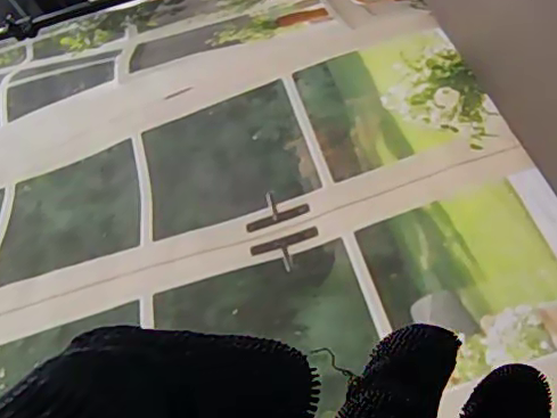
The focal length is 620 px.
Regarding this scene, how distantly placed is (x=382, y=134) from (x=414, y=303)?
0.815 feet

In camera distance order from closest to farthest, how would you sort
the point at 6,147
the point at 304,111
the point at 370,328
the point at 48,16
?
the point at 370,328 → the point at 304,111 → the point at 6,147 → the point at 48,16

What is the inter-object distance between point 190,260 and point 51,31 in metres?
0.66

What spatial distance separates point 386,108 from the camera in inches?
29.80

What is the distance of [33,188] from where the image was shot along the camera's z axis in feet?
2.81

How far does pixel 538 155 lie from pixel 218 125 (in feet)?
1.33

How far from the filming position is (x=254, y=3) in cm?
102.9

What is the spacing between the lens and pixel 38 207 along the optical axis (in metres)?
0.82

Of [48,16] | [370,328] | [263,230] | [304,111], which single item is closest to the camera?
[370,328]

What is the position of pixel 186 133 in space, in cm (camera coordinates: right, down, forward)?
(-11.0, -9.4, 83.9)

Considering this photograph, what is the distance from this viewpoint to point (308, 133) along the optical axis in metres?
0.77

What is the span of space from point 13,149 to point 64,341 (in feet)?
1.21

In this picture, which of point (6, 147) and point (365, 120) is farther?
point (6, 147)

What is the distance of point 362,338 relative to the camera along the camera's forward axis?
542 millimetres

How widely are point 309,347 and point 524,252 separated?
0.22 m

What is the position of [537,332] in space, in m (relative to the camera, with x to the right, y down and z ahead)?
(0.221, 0.105, 0.498)

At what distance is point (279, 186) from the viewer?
71.5 cm

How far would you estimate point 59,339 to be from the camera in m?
0.66

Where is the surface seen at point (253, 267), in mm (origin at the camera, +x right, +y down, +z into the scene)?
(-21, 59, 642)

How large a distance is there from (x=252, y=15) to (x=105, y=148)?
31.8 cm

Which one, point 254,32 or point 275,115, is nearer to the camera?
point 275,115

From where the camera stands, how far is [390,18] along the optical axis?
892 mm

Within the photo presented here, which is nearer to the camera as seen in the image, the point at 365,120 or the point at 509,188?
the point at 509,188
